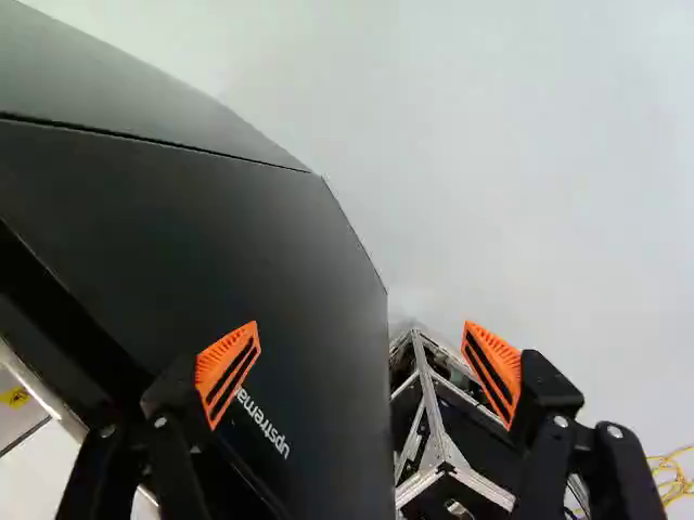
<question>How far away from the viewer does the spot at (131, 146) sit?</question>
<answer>That's 0.205 meters.</answer>
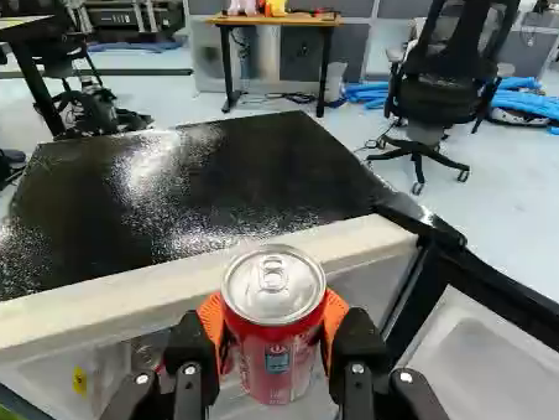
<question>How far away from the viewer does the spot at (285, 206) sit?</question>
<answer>That's 0.363 meters.</answer>
